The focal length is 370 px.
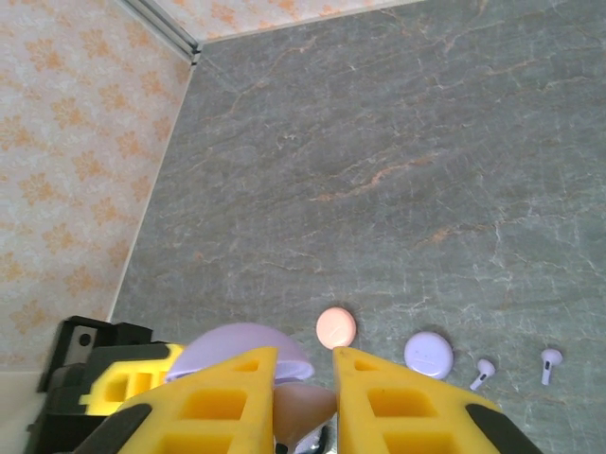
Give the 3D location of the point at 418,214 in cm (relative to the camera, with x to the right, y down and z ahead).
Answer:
(13.4, -1.2, 44.5)

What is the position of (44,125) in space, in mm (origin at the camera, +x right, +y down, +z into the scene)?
(-448, -169, 627)

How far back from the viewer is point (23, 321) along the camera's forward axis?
2.077ft

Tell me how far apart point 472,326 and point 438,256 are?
0.268 feet

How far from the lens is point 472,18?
0.482 metres

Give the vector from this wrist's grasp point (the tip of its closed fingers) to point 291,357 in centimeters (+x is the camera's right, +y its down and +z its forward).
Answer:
(-0.5, 0.6, 2.1)

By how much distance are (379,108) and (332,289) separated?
25.8cm

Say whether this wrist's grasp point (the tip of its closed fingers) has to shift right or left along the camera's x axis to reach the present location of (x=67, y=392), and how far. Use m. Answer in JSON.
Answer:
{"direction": "left", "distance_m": 0.098}

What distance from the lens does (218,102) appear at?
27.43 inches

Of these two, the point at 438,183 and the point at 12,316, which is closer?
the point at 438,183

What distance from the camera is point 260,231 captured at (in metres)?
0.558

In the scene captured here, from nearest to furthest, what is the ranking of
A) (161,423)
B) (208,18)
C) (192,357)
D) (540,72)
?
(161,423), (192,357), (540,72), (208,18)

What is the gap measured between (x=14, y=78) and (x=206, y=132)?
0.305 meters

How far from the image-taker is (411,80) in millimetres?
501

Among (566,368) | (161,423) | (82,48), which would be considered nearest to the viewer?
(161,423)

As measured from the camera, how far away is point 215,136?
67.2 centimetres

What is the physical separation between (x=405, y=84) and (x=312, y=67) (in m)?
0.170

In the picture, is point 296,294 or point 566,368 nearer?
point 566,368

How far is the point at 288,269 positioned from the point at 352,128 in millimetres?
219

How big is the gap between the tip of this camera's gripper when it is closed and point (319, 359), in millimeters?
385

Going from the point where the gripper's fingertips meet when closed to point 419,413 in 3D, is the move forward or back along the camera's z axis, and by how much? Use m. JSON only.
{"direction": "back", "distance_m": 0.023}

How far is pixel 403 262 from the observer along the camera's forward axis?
438mm

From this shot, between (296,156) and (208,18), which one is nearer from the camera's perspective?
(296,156)

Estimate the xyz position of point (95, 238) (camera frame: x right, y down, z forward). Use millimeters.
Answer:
(-415, 29, 722)

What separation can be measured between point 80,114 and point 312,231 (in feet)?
1.635

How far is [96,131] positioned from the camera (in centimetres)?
69.8

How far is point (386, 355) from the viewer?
0.417 meters
